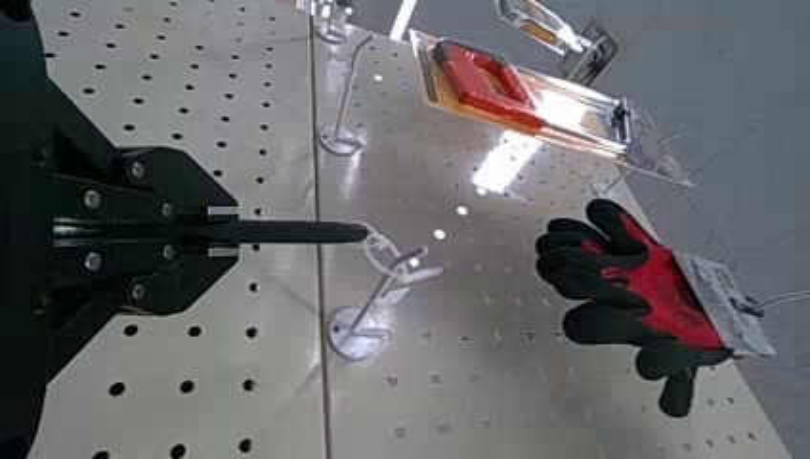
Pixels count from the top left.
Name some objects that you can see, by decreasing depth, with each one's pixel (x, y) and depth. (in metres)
metal pegboard hook: [335, 138]; 0.350 m
red tool in package: [486, 81]; 0.327 m
red and black glove: [635, 287]; 0.254 m
metal pegboard hook: [354, 333]; 0.252 m

